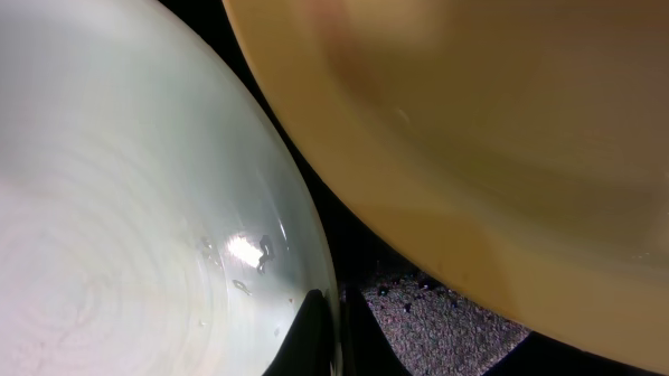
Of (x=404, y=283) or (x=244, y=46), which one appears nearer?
(x=244, y=46)

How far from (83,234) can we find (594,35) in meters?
0.13

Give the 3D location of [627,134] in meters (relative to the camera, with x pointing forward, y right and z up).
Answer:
(0.078, 0.062, 0.011)

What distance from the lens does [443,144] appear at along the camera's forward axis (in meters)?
0.08

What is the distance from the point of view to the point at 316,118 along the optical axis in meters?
0.08

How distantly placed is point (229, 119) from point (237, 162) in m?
0.01

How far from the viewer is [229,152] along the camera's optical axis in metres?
0.09

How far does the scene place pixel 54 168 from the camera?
94 mm

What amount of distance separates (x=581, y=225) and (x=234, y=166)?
7.9 cm

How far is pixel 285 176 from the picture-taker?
8.6cm

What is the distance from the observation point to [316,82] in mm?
76

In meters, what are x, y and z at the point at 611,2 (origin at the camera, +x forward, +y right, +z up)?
(0.073, 0.055, 0.037)

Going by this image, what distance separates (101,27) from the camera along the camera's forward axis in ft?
0.27

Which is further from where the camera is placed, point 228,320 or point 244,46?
point 228,320

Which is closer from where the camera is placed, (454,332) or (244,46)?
(244,46)

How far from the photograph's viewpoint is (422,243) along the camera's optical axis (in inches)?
2.95

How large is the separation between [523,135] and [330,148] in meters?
0.04

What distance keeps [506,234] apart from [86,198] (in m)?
0.10

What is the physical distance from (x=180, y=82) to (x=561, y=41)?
0.08 metres

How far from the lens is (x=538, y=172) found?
0.08 meters

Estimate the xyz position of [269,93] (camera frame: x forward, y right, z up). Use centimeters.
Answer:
(7.5, -1.4, 2.0)
